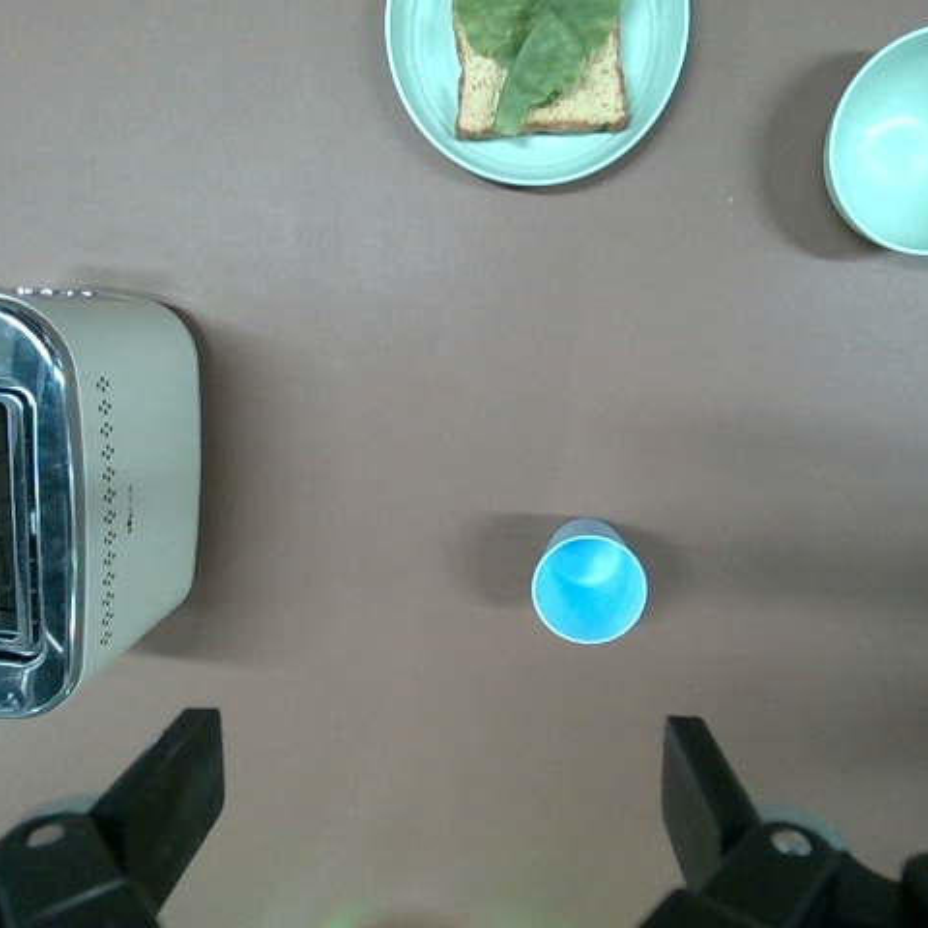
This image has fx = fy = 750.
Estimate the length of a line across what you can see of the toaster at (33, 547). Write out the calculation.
Actual size ~ 25.1 cm
Opposite edges: (33, 289), (33, 714)
Size in the image = 714 - 289 = 425 px
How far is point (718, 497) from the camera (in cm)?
57.0
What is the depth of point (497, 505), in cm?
58.1
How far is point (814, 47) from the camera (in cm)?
50.1
